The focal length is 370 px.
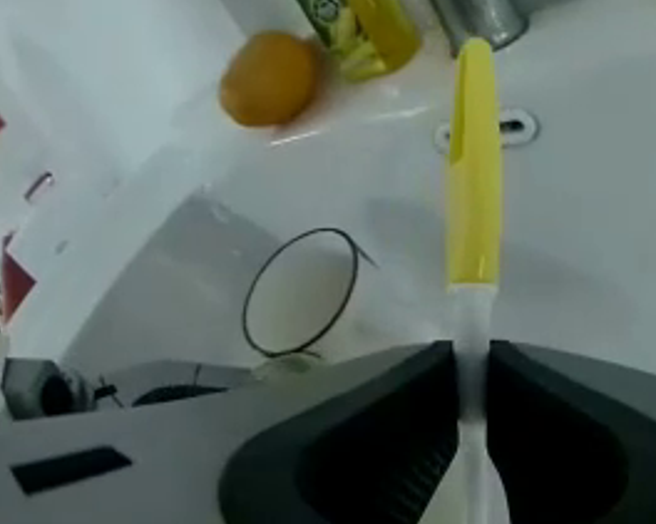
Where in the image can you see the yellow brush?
[473, 177]

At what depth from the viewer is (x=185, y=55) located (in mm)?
439

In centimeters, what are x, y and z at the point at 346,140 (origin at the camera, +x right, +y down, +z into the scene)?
(0.8, -7.1, 22.0)

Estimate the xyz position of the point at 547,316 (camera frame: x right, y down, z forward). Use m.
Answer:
(0.119, 0.037, 0.192)

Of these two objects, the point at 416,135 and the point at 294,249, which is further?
the point at 294,249

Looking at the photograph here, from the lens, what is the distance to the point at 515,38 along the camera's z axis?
14.8 cm

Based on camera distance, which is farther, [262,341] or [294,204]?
[294,204]

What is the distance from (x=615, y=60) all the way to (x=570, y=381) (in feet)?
0.396

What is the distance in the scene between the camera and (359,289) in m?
0.195

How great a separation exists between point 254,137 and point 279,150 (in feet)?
0.156

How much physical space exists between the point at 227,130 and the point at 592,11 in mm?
348

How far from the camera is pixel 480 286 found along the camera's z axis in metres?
0.094

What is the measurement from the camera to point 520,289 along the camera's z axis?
201mm

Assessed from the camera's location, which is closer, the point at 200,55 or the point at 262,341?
the point at 262,341

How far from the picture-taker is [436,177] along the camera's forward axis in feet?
0.635

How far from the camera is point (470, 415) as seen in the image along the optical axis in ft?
0.352

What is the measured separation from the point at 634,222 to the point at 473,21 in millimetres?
131

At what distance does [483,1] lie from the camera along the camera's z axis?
0.458ft
